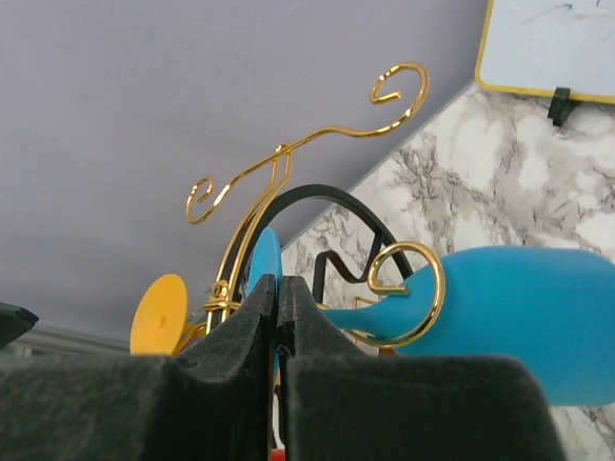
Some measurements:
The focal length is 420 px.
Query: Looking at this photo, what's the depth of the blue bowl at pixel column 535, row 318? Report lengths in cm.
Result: 17.7 centimetres
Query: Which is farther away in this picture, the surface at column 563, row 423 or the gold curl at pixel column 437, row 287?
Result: the surface at column 563, row 423
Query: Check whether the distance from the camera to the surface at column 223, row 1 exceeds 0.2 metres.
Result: yes
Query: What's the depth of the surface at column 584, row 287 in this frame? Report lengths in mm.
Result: 188 millimetres
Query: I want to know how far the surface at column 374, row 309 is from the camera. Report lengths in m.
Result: 0.190 metres
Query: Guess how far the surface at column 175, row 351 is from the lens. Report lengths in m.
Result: 0.287 metres
